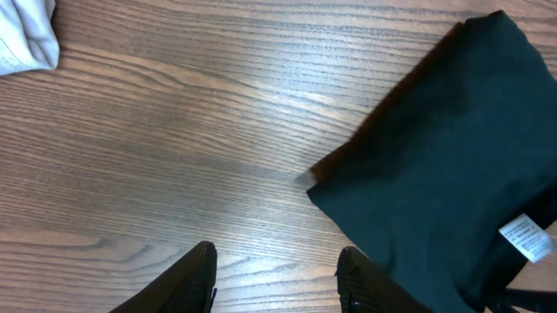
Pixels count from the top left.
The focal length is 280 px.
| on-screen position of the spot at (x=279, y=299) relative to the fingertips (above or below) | below |
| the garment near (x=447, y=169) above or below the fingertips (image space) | above |
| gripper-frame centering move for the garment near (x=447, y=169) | 16.1 cm to the right, 5.7 cm down |
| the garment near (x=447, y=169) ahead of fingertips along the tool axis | 16.5 cm |
